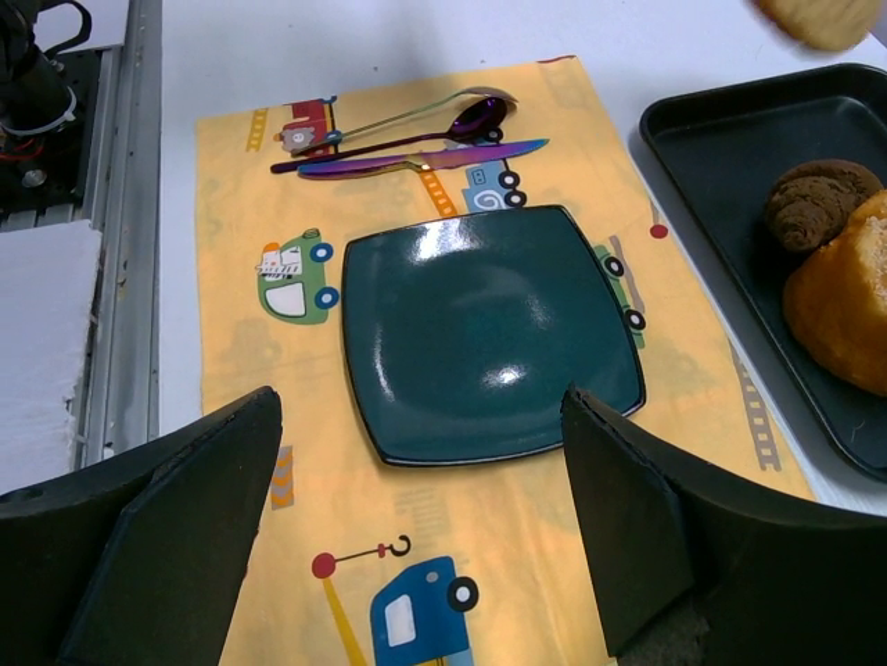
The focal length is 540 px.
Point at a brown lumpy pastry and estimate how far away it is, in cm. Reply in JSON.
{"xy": [814, 197], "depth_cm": 36.2}
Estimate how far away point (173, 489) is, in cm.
8.5
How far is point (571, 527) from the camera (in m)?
0.317
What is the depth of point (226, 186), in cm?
45.9
